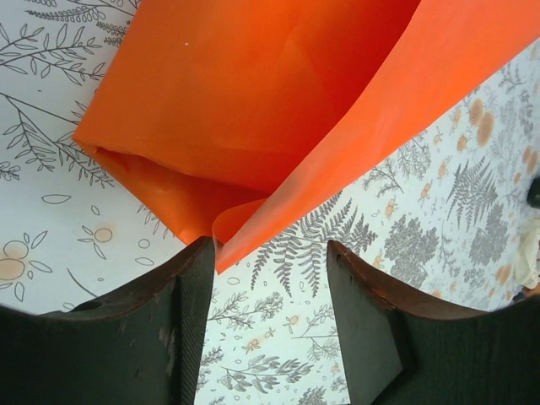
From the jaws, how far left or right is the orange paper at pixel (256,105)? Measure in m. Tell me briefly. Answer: Something like 0.009 meters to the left.
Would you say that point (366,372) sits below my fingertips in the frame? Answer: Yes.
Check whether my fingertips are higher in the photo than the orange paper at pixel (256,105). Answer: No.
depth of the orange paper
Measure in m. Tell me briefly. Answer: Estimated at 0.192 meters.
